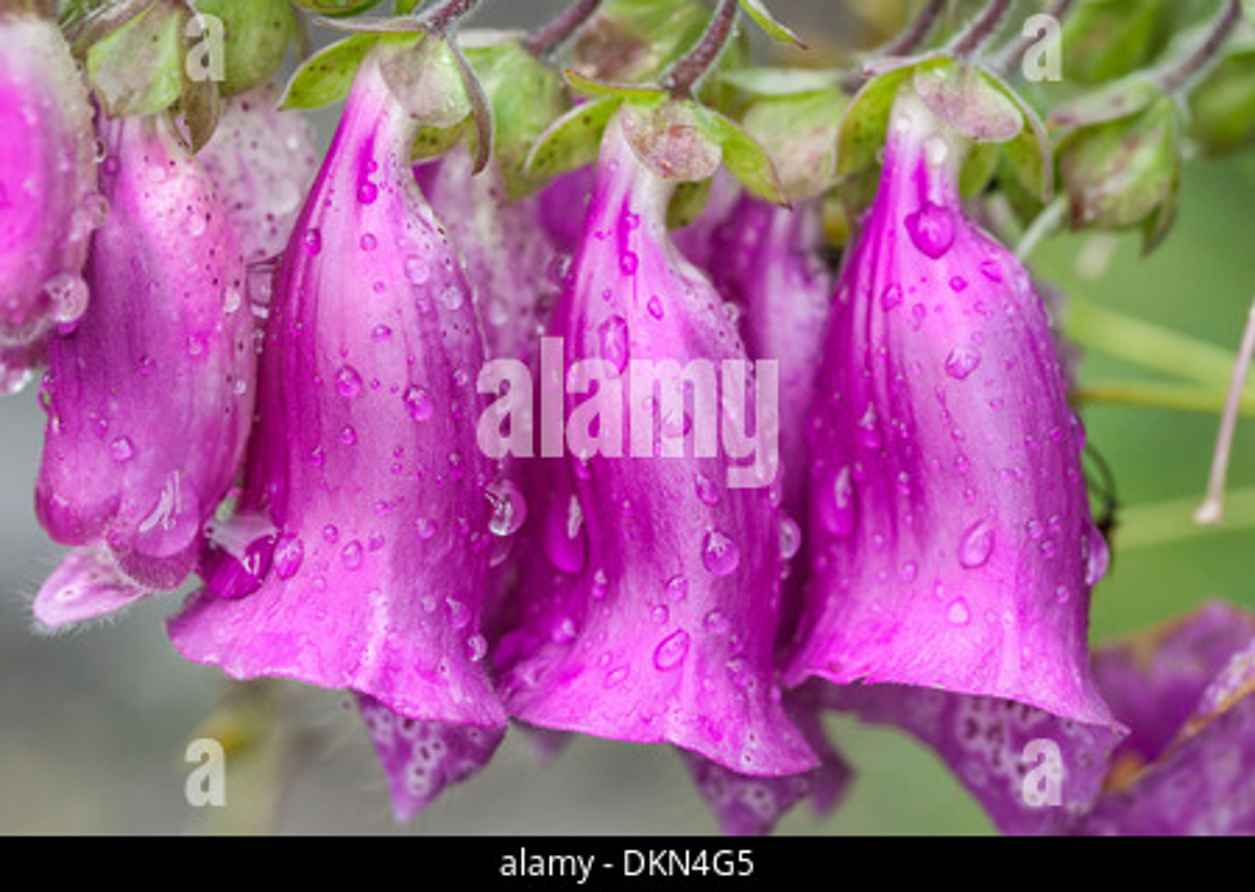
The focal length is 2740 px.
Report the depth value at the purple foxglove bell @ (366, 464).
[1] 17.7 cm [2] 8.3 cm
1
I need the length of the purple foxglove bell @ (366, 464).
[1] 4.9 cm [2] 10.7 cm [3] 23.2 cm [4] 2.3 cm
1
